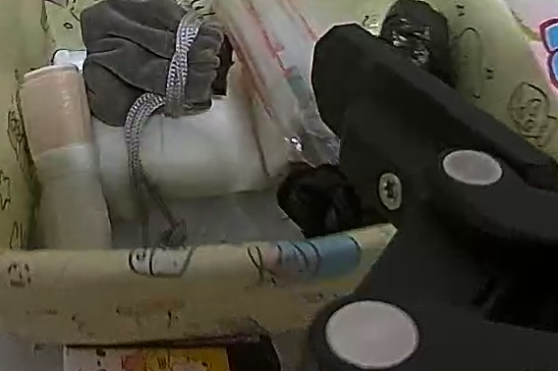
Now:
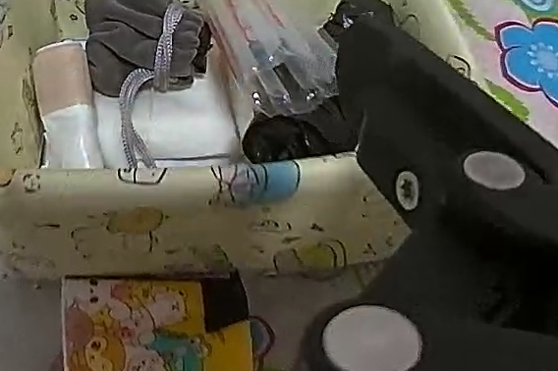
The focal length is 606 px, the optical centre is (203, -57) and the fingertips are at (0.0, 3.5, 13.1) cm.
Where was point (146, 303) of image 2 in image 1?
out of view
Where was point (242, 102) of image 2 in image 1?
[270, 132]
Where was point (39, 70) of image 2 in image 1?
[28, 99]
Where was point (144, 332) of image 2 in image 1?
out of view
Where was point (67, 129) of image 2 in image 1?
[62, 173]
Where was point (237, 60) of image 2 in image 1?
[266, 85]
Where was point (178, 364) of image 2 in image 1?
out of view
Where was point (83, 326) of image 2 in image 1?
out of view
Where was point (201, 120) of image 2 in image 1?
[222, 150]
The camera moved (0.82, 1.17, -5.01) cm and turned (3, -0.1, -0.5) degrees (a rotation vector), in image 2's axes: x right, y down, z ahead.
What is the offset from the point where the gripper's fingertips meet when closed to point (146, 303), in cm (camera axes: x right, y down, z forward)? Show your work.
In image 1: out of view, so can't triangulate
Estimated depth ≈ 20.8 cm
Right of the camera ≈ -2.2 cm
Down from the camera ≈ 14.2 cm
Offset = (right, down, depth) - fingertips = (-2.2, 14.2, 20.8) - (0.0, 3.5, 13.1) = (-2.2, 10.7, 7.7) cm
Between the fingers? no
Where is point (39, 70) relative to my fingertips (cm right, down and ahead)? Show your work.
In image 1: (28, 99)
Lens distortion: significant, but it mostly cancels in the depth
Without the rotation = (28, 99) rotated by (-3, 0.1, 0.5) degrees = (25, 132)
Parallax in y = 132 - 70 = 62 px
Pixels from centre = 132 - (-57) = 189 px
Depth = (focal length * move down - pixels from centre * move ahead) / parallax = (606 * 1.17 - 189 * (-5.01)) / 62 = (709.02 - (-946.89)) / 62 = 1655.91 / 62 = 26.7 cm
Right of the camera ≈ -7.6 cm
Down from the camera ≈ 5.9 cm
Offset = (right, down, depth) - fingertips = (-7.6, 5.9, 26.7) - (0.0, 3.5, 13.1) = (-7.6, 2.4, 13.6) cm
Between the fingers? no
